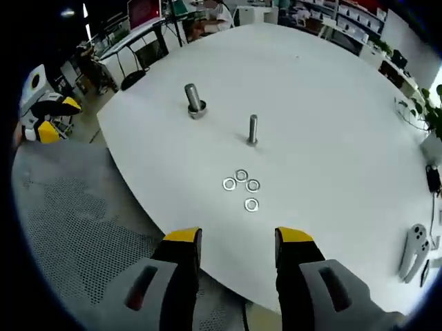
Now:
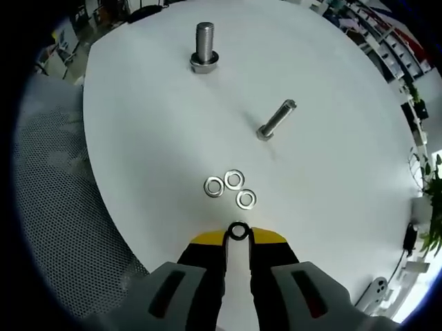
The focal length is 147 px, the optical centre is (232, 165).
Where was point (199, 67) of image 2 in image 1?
[196, 114]
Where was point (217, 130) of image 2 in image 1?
[221, 150]
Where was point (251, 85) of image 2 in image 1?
[233, 114]
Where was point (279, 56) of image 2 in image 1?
[247, 84]
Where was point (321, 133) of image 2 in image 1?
[294, 126]
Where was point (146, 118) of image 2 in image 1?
[172, 156]
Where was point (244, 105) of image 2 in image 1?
[233, 129]
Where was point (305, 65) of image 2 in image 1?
[269, 81]
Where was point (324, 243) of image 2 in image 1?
[329, 203]
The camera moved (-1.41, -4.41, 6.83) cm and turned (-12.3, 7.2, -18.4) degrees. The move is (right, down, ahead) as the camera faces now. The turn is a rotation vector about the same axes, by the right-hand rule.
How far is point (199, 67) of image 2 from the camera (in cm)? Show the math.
In image 1: (196, 114)
Lens distortion: too large to triangulate
Depth by eye ≈ 14.8 cm
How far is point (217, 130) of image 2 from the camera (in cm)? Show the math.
In image 1: (221, 150)
Lens distortion: small
Corrected for the turn = (221, 150) rotated by (12.3, -7.2, 18.4) degrees = (212, 111)
Shift in y = 111 - 130 = -19 px
Pixels from centre = 111 - 165 = -54 px
Depth = (focal length · move down - pixels from centre · move ahead) / shift = (147 · (-4.41) - (-54) · 6.83) / (-19) = (-648.27 - (-368.82)) / (-19) = -279.45 / (-19) = 14.7 cm
